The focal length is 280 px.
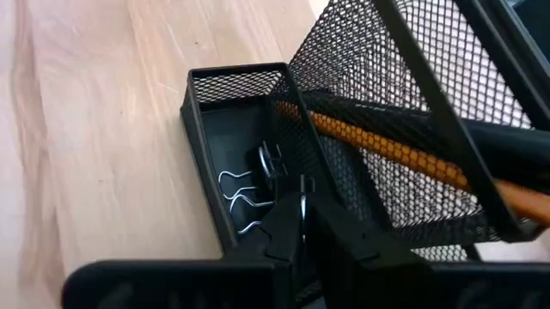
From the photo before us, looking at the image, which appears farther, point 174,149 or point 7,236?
point 174,149

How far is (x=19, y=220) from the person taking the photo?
0.374ft

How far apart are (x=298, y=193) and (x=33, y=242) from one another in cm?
11.1

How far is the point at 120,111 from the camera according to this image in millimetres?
146

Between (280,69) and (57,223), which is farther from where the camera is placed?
(280,69)

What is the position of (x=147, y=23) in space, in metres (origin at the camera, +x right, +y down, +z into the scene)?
(-0.080, -0.082, 0.171)

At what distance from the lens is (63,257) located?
0.12 m

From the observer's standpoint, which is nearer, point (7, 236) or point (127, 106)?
point (7, 236)

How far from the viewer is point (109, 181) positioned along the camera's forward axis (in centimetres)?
13.2

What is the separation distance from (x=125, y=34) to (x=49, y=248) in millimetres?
120

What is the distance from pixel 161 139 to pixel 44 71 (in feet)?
0.21

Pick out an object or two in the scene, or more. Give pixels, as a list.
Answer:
- black binder clip [302, 185]

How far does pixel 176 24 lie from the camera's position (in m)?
0.18

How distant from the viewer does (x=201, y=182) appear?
5.86 inches

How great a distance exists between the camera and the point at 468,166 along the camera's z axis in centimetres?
9.2

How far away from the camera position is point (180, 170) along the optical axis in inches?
5.79

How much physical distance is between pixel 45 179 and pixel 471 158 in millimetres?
170

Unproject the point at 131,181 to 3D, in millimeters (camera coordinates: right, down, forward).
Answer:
(-71, 13, 136)
